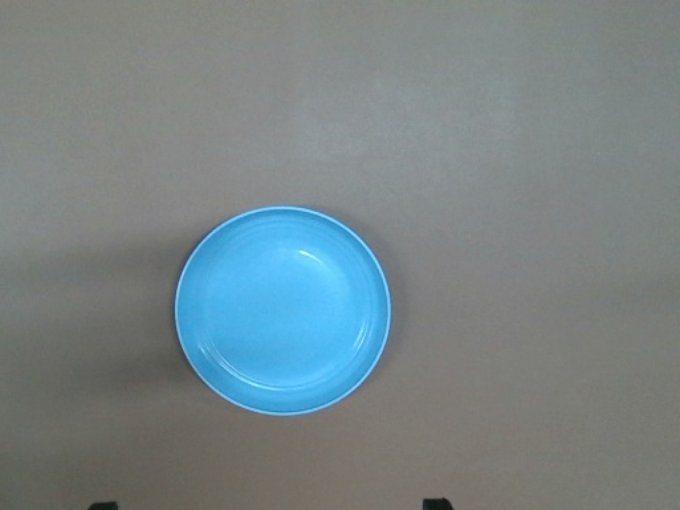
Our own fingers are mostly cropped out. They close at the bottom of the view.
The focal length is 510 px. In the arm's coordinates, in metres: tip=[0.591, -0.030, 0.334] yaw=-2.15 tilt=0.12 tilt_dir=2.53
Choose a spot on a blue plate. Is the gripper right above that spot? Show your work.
Blue plate: pixel (284, 307)
Spot straight below the gripper: (292, 301)
Gap right in the image ≈ -0.008 m
Gap up in the image ≈ -0.006 m
Image right, in the arm's axes = (cos(yaw), sin(yaw)) = (cos(-2.15), sin(-2.15)) = (-0.547, -0.837)
Image up, in the arm's axes = (-sin(yaw), cos(yaw)) = (0.837, -0.547)
Move = gap right * image right + gap up * image up = -0.008 * (-0.547, -0.837) + (-0.006) * (0.837, -0.547) = (-0.001, 0.010) m
New position = tip + move = (0.591, -0.030) + (-0.001, 0.010) = (0.590, -0.020) m
Distance to move = sqrt((-0.001)^2 + 0.010^2) = 0.010 m
Lined up (within 0.02 m)? 0.010 < 0.02, so yes
